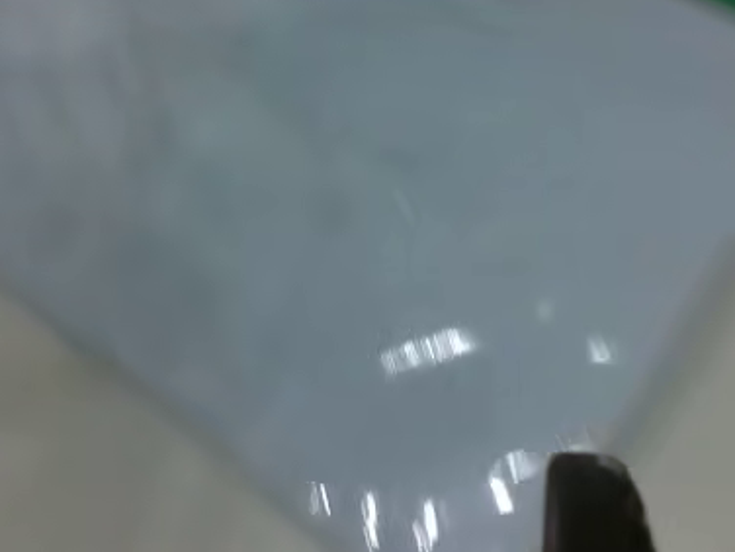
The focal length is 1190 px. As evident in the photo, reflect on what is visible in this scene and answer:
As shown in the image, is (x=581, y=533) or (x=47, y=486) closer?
(x=581, y=533)

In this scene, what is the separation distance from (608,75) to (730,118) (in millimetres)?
43

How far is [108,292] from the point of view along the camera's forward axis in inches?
16.89

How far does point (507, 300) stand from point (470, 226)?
29 mm

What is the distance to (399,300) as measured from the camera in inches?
15.94

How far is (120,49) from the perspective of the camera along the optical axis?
0.455 meters

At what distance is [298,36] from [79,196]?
0.101 meters

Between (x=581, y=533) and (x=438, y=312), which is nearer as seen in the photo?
(x=581, y=533)

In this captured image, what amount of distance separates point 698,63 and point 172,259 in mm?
196

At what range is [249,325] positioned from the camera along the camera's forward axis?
41.4 centimetres

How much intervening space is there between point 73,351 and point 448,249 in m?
0.139

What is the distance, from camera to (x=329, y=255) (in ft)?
1.361

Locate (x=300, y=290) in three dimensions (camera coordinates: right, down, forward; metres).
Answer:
(-0.023, 0.005, 0.413)

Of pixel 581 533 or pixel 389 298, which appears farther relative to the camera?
pixel 389 298

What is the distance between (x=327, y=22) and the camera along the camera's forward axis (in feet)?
1.443

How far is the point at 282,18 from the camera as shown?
17.49 inches

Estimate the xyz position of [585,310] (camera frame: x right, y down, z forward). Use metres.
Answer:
(0.071, 0.011, 0.391)

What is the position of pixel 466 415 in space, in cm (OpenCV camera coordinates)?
(3.2, 4.5, 39.0)

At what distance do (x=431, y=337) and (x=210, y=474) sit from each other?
8.7 centimetres

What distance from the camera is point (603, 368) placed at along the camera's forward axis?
0.385 metres

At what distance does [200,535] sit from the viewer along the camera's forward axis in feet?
1.311
